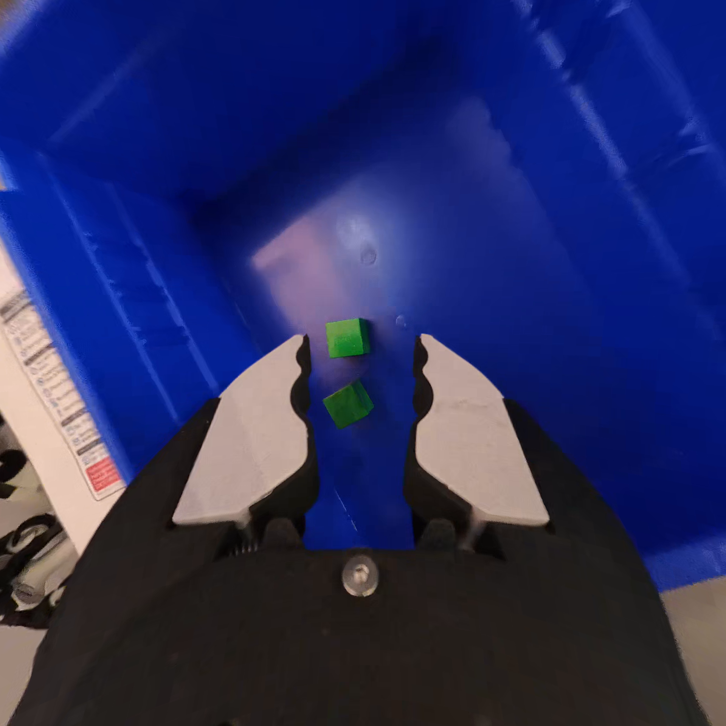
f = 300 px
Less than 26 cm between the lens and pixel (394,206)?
yep
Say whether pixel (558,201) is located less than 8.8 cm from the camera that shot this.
nope
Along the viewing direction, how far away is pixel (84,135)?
13.5 cm
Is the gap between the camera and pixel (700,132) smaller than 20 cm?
yep
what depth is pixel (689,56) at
8.0 cm
